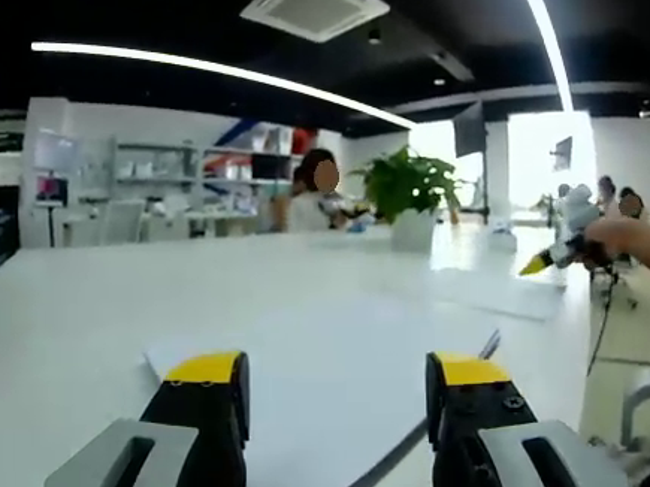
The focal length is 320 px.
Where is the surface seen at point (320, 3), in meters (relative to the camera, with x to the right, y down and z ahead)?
(-0.050, -1.902, 1.995)

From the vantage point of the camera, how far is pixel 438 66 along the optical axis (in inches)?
146.36

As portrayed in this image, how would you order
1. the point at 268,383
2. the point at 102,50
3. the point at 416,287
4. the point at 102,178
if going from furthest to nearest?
the point at 102,178 > the point at 102,50 > the point at 416,287 > the point at 268,383

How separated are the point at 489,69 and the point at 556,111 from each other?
185.3 cm

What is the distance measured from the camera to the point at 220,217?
325.7cm

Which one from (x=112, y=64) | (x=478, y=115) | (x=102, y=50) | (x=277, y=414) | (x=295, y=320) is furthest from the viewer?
(x=112, y=64)

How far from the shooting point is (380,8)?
202.0 cm

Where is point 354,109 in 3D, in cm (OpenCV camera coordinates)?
(58.6, -264.1, 586.1)

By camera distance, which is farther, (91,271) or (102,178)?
(102,178)

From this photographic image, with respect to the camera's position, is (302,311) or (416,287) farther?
(416,287)

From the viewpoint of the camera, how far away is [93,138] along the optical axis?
150.93 inches

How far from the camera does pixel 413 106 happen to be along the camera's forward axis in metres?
5.398

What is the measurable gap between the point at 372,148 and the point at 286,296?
20.625 ft

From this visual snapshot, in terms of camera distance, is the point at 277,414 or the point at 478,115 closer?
the point at 277,414

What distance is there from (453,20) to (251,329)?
3.529 m

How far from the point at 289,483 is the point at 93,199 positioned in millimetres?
5393

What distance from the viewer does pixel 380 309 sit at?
393 mm

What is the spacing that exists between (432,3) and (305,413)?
333.7 centimetres

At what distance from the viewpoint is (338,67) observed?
3.921 m

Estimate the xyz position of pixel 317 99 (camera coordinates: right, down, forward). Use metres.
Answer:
(-0.147, -2.617, 5.347)

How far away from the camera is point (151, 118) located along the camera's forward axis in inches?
175.27

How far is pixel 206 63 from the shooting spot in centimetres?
324.1

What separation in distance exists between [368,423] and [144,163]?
17.871 ft
